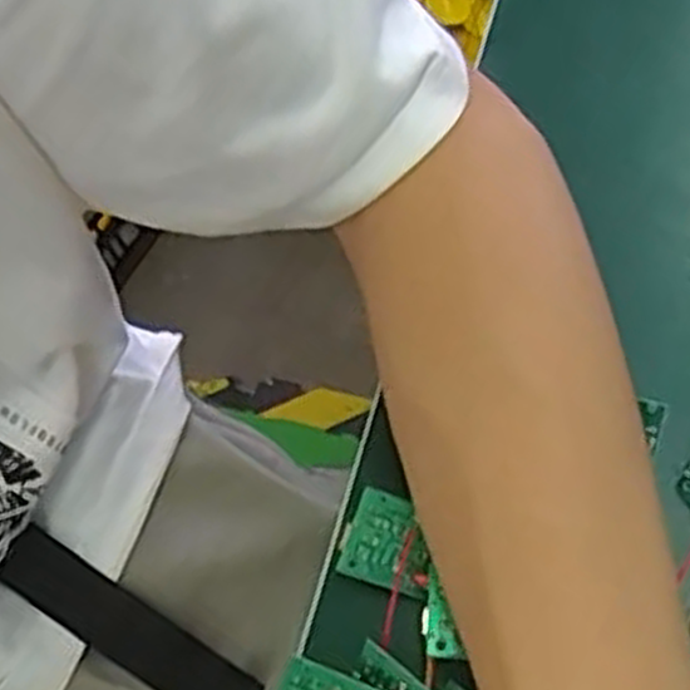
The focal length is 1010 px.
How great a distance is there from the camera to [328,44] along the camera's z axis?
0.873 feet

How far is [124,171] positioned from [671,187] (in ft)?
0.642

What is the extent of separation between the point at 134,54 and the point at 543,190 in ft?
0.408

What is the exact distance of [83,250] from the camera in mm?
348

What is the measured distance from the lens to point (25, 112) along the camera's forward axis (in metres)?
0.283

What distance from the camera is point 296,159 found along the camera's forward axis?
28.0 cm

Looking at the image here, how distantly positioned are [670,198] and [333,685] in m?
0.203

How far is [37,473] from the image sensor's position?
398 millimetres

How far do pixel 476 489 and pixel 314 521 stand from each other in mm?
232

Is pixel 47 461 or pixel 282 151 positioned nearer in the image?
pixel 282 151

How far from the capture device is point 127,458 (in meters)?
0.457

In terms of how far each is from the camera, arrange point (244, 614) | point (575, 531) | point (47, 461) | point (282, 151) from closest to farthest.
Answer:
point (575, 531) → point (282, 151) → point (47, 461) → point (244, 614)

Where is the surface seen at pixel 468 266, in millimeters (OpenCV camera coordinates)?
(35, -22, 281)

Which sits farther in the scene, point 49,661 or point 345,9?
point 49,661

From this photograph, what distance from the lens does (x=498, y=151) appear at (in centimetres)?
30.6

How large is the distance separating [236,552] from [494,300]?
0.234m

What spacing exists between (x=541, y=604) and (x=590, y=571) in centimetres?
1.5

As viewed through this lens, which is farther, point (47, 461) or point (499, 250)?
point (47, 461)

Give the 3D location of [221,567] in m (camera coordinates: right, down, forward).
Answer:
(-0.053, 0.096, 0.462)

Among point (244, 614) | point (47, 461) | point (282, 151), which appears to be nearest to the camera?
point (282, 151)

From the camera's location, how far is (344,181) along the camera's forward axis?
0.285 m

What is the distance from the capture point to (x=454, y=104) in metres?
0.290

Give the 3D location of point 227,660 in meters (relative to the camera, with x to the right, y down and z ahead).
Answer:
(-0.048, 0.132, 0.449)
